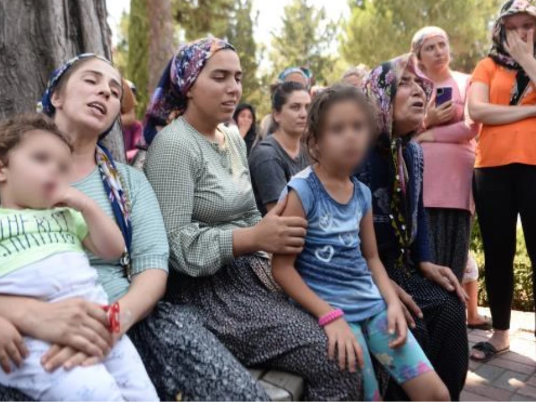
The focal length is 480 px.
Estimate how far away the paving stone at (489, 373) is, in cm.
299.0
